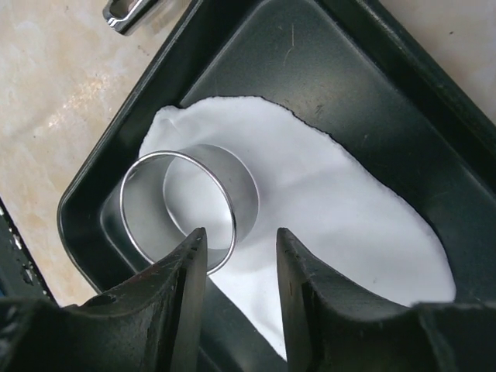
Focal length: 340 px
**Question:** Moving the white dough away from the photo's centre by pushing: which side is the pusher on, left or right?
**Answer:** left

**Question:** If a tool sits on the left side of the white dough in the camera's view and pushes it sideways, will the white dough move away from the gripper?
**Answer:** yes

